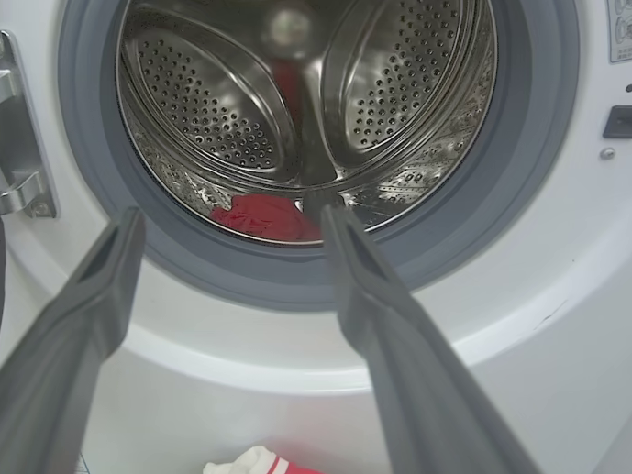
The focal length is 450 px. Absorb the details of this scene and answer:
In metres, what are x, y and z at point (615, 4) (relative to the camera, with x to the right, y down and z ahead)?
(0.174, -0.136, 0.274)

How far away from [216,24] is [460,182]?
0.458 m

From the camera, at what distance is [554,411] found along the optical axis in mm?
454

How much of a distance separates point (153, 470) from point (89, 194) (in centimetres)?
33.8

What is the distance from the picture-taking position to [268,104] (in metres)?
0.710

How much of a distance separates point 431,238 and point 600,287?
0.402ft

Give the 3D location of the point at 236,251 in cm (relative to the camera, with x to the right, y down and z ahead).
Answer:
(-7.6, 1.4, 42.1)

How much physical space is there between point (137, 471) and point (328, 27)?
64.2 cm

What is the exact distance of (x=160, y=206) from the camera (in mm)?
385

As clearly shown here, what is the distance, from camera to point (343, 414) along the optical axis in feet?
1.464

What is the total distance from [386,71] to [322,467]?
21.93 inches

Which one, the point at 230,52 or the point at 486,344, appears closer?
the point at 486,344

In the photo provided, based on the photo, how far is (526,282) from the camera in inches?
15.41

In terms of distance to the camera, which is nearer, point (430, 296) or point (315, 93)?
point (430, 296)

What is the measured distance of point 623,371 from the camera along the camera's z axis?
0.426 metres

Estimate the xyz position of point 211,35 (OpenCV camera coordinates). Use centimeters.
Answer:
(-15.8, -30.7, 64.6)

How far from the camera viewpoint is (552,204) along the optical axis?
0.351m

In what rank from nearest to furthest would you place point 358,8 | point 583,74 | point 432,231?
point 583,74, point 432,231, point 358,8

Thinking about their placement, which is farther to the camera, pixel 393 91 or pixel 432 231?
pixel 393 91

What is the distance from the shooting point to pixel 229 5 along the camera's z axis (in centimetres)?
62.9

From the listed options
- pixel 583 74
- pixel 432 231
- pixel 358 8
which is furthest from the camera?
pixel 358 8

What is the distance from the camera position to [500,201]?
1.134 feet

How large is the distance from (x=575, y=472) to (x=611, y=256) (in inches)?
10.90
